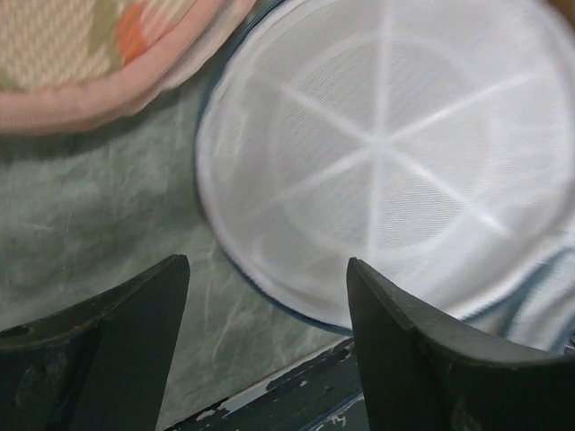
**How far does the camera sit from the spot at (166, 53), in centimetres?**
In this image, the depth of the spot at (166, 53) is roughly 13 cm.

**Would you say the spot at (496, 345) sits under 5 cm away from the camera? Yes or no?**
no

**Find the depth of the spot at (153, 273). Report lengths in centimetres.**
Looking through the camera, the spot at (153, 273) is about 12 cm away.

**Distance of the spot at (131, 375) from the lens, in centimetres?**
From the viewpoint of this photo, the spot at (131, 375) is 9 cm away.

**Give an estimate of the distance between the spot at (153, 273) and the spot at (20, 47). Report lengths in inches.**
In the real scene, the spot at (153, 273) and the spot at (20, 47) are separated by 3 in, point to point.

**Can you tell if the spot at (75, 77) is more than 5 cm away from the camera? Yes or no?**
yes

